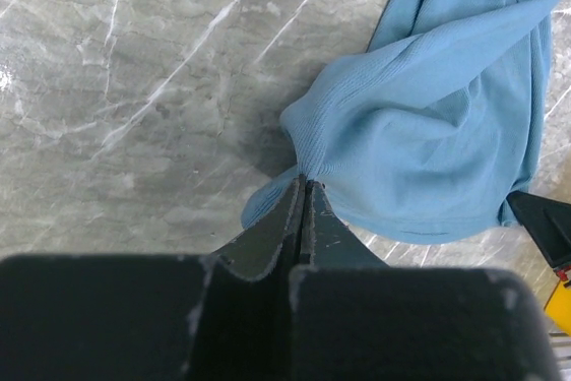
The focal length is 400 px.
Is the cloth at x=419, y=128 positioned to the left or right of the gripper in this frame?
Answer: I'm going with right.
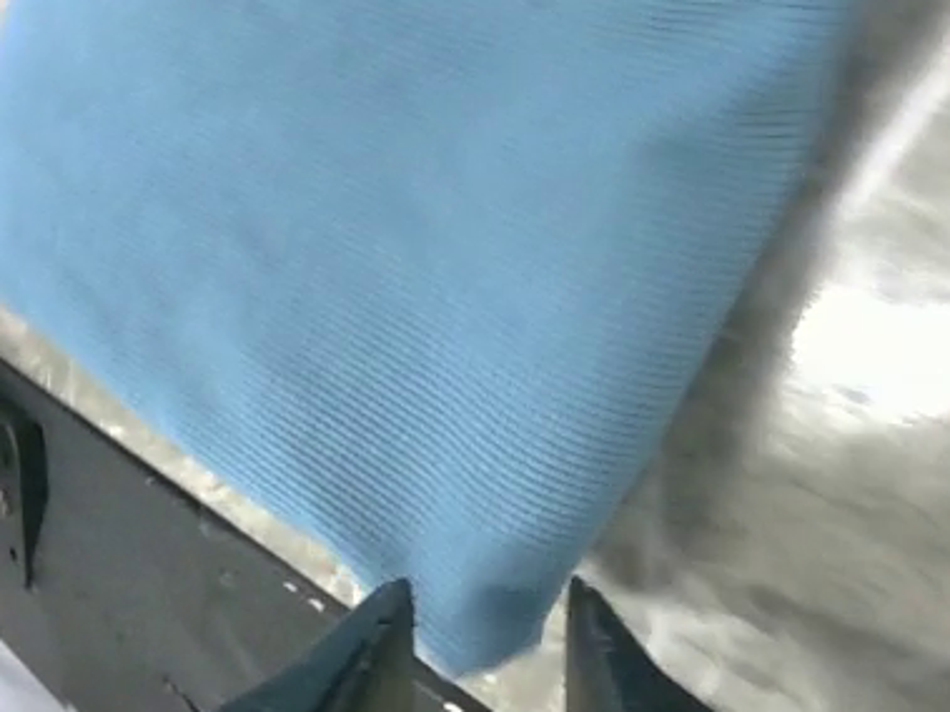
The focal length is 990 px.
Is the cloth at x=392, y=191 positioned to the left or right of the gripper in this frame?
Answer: I'm going with left.
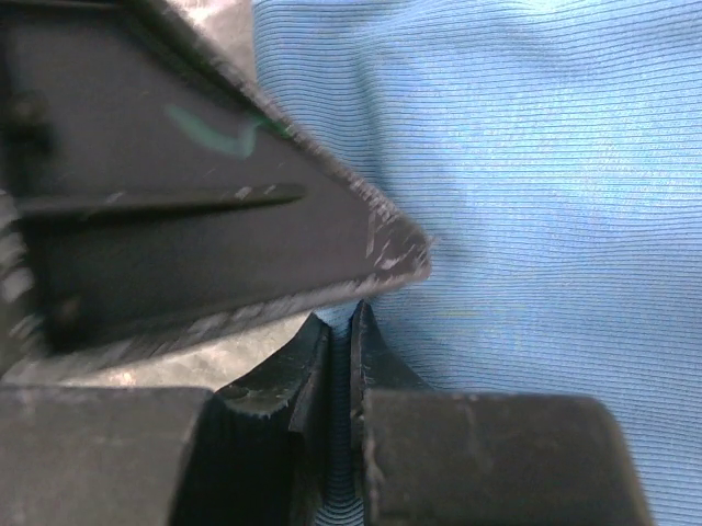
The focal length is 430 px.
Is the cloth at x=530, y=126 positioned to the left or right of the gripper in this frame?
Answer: I'm going with right.
